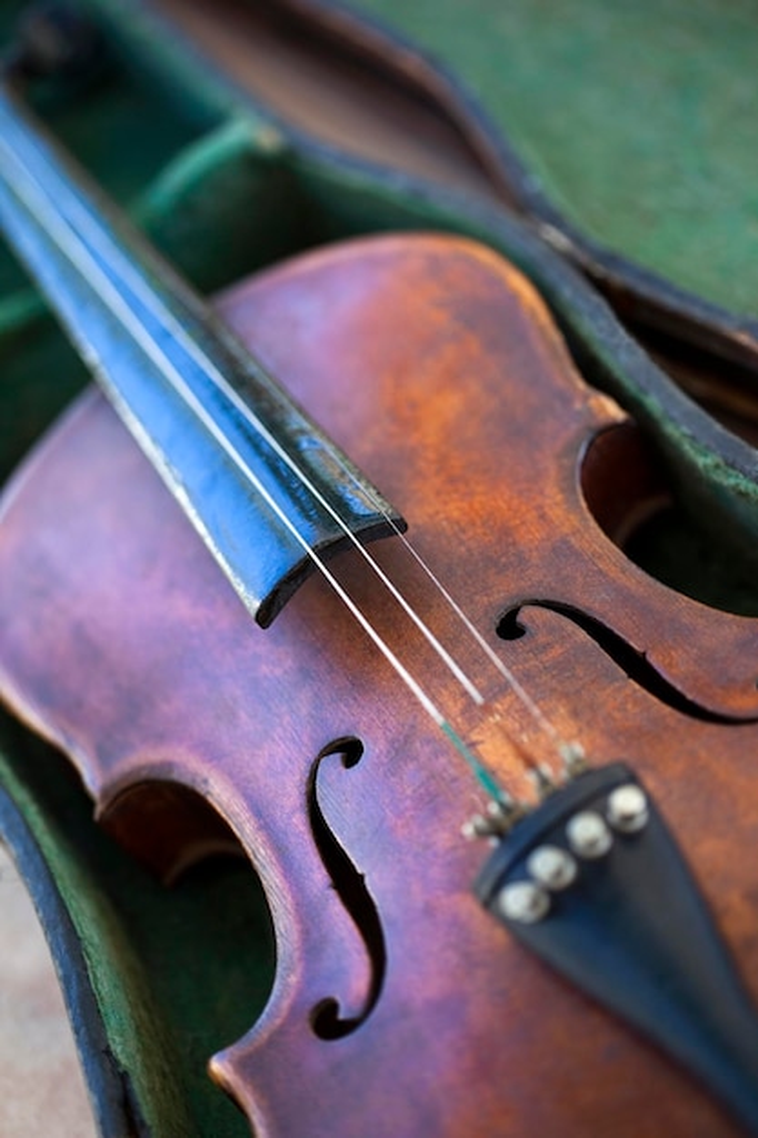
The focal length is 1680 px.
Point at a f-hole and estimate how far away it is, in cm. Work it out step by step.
Position in the image: (348, 895)
Endpoints: (333, 742), (355, 1029)
Size in the image = √((355 − 333)² + (1029 − 742)²) = 288 px
True size ≈ 6.2 cm
Distance from the camera = focal length × true size / size in the image = 1680 × 6.2 / 288 = 36.2 cm
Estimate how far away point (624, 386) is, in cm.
44.3
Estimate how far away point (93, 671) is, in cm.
43.8
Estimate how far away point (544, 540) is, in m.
0.389
